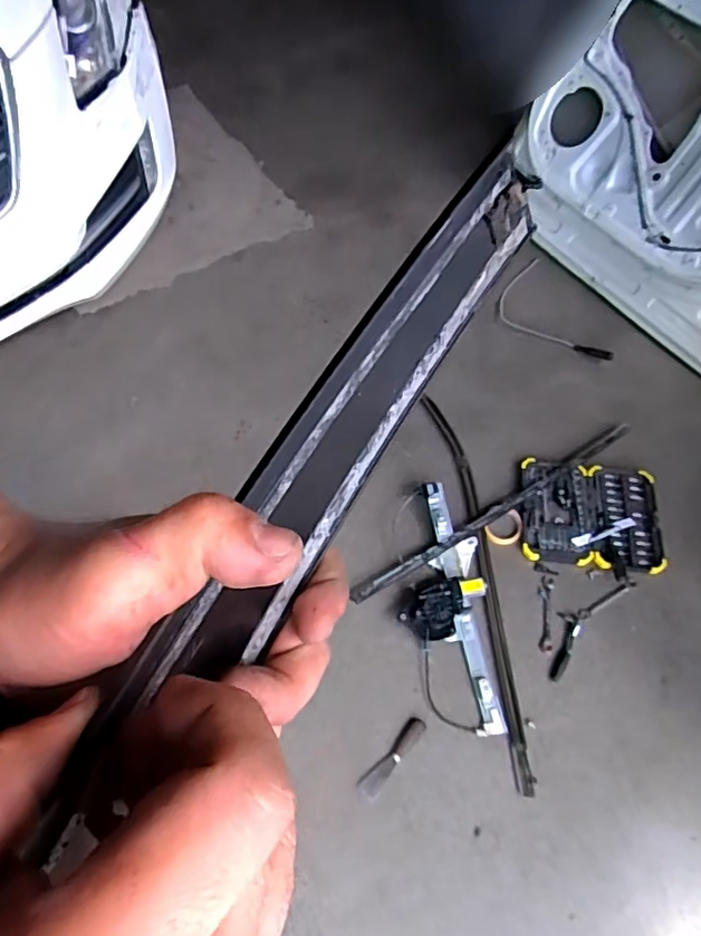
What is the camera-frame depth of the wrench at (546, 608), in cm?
136.1
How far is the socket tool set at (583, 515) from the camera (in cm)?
146.4
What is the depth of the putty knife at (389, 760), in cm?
119.8
